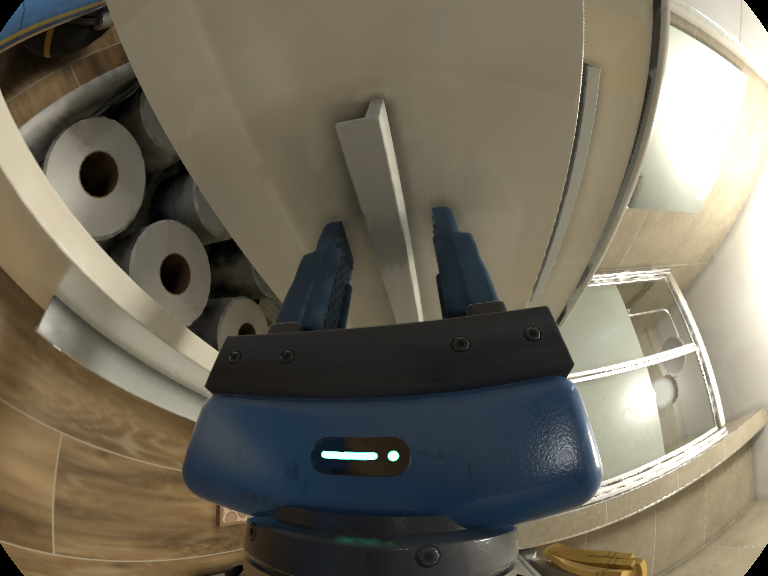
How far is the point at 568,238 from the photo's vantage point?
1.267 ft

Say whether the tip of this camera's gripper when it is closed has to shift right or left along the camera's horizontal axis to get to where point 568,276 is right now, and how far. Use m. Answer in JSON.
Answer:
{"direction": "right", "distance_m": 0.358}

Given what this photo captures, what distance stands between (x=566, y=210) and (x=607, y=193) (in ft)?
0.312

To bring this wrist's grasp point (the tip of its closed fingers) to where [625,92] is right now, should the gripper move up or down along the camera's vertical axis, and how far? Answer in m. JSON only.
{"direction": "up", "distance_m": 0.207}

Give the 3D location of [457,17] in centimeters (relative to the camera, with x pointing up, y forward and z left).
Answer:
(10.8, 7.1, -2.9)

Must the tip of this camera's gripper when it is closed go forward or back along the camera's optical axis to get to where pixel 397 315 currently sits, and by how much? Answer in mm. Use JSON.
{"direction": "forward", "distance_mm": 42}

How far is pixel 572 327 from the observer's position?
979 millimetres

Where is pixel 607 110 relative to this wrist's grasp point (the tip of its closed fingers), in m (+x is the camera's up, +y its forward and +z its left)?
(0.187, 0.059, -0.268)

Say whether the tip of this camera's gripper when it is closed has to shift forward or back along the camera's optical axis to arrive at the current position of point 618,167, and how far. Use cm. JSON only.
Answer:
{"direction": "forward", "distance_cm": 11.6}

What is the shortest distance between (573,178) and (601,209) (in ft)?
0.398

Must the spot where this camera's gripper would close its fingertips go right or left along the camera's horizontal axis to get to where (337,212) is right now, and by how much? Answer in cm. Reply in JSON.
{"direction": "left", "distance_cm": 3.1}

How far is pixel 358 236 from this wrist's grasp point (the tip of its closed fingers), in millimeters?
32

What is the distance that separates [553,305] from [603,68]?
1.601ft

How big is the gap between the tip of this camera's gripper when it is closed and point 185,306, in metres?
0.222

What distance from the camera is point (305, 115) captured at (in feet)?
0.365

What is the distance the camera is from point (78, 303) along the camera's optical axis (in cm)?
9.6

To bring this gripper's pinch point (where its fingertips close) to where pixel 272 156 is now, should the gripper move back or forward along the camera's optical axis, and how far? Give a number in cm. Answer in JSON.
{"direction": "back", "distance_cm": 2.2}

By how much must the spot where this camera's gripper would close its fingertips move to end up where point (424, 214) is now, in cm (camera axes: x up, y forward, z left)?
(1.4, 0.8, -2.0)

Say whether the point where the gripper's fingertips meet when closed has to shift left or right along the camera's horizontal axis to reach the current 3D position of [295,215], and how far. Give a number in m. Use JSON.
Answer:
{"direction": "left", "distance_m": 0.058}

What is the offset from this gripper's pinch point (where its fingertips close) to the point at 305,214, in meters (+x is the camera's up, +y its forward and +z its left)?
(0.016, 0.011, 0.052)
